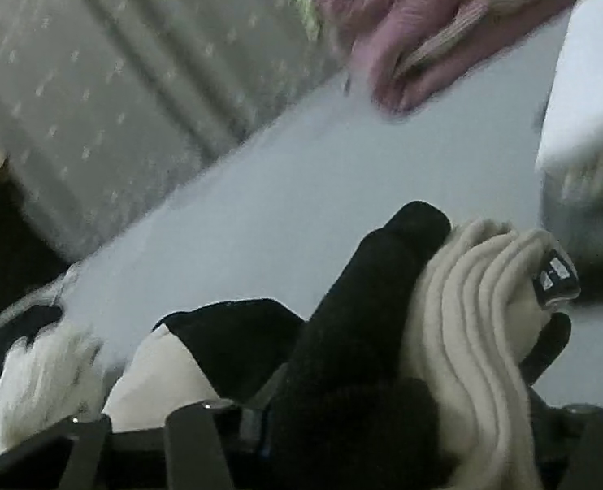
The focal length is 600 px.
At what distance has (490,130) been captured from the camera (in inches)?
23.31

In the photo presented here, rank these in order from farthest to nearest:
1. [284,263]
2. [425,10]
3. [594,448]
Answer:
[425,10] → [284,263] → [594,448]

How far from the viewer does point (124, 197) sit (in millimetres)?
2592

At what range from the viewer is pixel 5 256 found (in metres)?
2.46

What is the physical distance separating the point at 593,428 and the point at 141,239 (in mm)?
1374

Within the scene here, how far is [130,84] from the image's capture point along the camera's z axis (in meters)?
2.39

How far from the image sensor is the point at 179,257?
101.3 cm

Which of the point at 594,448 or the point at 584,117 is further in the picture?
the point at 584,117

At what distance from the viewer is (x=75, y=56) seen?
2.34m

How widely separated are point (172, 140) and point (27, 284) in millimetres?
907

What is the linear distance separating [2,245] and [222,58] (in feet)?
4.12

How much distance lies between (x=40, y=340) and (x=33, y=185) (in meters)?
2.15

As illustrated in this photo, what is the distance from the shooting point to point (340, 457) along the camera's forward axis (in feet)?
0.33

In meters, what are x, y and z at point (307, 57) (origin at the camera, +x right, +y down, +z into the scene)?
(0.012, -0.745, 2.342)

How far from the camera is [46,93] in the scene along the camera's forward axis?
7.904 feet

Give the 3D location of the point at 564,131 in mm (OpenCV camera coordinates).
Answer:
(124, -55, 266)

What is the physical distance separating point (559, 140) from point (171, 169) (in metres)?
2.38

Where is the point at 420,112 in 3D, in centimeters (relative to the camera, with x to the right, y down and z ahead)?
(15.9, -18.0, 79.9)

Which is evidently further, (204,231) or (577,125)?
(204,231)

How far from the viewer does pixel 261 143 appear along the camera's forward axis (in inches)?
54.07

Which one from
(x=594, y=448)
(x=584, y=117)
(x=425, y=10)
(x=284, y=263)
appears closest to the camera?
(x=594, y=448)

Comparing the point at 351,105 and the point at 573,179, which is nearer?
the point at 573,179

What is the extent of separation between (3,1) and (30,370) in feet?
7.21
